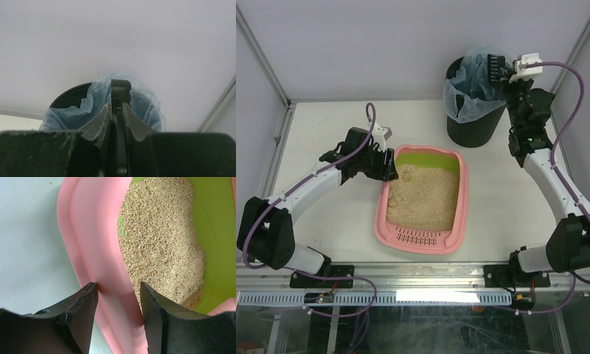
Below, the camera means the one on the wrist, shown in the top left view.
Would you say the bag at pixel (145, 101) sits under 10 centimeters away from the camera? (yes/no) no
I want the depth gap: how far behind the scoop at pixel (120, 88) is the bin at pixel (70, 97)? 17 centimeters
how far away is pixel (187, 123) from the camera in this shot 59 centimeters
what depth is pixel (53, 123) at 28 centimeters
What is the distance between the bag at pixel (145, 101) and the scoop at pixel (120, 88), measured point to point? 17 centimeters
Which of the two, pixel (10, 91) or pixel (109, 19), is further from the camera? pixel (10, 91)
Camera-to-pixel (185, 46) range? 40 centimeters
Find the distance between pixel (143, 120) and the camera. 34 centimeters
